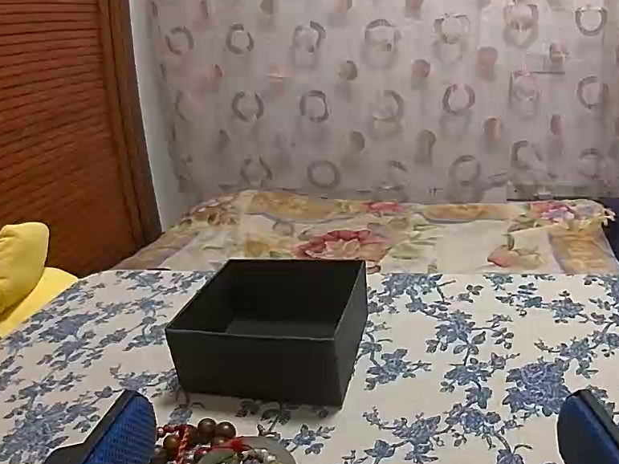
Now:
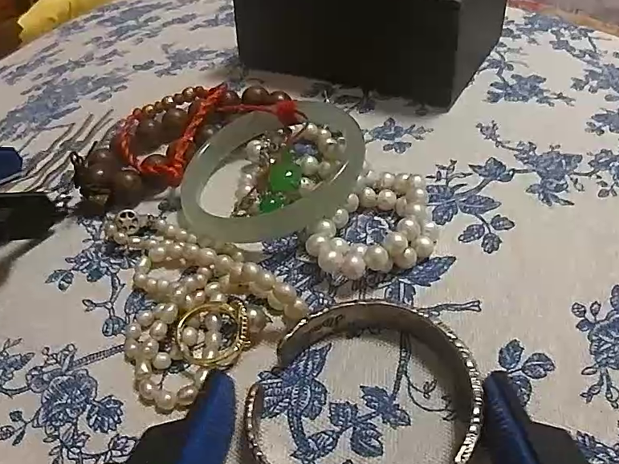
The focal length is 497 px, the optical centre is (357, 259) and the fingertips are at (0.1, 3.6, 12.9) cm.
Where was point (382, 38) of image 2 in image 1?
[284, 370]
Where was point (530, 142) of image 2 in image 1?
[402, 418]
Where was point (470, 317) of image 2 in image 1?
out of view
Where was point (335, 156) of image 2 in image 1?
out of view
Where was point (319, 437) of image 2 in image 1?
out of view
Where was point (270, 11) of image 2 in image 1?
[199, 357]
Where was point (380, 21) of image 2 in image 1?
[280, 360]
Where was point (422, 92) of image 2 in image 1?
[320, 397]
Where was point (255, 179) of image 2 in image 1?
out of view
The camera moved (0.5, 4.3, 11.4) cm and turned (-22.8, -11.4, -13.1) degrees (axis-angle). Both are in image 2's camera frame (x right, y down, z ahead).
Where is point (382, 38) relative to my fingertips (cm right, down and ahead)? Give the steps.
Match in image 1: (284, 370)
Lens distortion: too large to triangulate
Estimated depth ~ 22.2 cm
Right of the camera ~ 1.2 cm
Down from the camera ~ -10.6 cm
From the fingertips = (right, down, depth) - fingertips = (1.2, -10.6, 22.2) - (0.1, 3.6, 12.9) = (1.1, -14.2, 9.3) cm
Between the fingers? no
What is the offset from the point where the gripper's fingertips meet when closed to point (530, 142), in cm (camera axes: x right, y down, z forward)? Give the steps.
Match in image 1: (402, 418)
Lens distortion: too large to triangulate
Estimated depth ~ 21.7 cm
Right of the camera ~ 8.0 cm
Down from the camera ~ -5.4 cm
From the fingertips = (right, down, depth) - fingertips = (8.0, -5.4, 21.7) - (0.1, 3.6, 12.9) = (7.9, -9.0, 8.8) cm
Between the fingers? no
